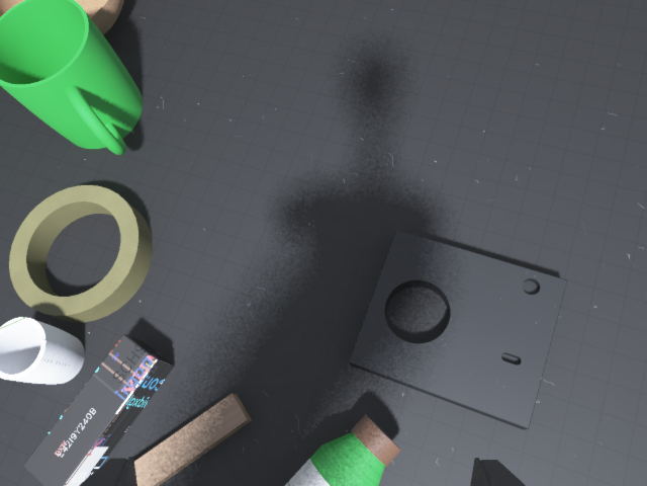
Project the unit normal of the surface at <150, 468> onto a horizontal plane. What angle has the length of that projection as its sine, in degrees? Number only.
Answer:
0
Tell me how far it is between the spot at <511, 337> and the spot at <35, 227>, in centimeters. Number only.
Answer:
35.8
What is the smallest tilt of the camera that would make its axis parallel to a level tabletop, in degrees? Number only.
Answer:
68
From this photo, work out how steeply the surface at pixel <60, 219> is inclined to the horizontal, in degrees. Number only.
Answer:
90
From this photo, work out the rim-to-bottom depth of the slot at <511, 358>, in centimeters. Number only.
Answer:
0.6
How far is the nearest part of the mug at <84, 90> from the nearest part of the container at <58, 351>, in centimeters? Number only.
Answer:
13.3
